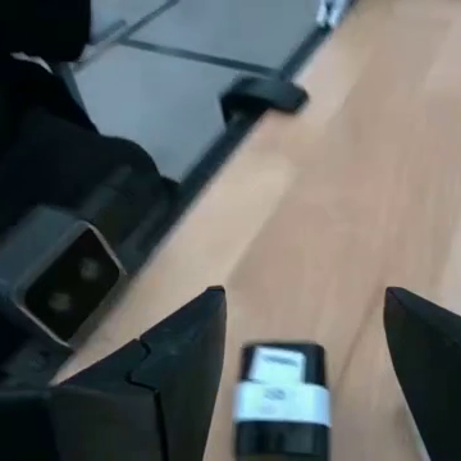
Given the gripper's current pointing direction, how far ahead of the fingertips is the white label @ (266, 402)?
1.2 cm
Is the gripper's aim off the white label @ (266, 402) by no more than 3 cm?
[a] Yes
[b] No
b
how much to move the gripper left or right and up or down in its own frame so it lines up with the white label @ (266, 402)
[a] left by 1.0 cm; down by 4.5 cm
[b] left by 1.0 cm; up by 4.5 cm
a
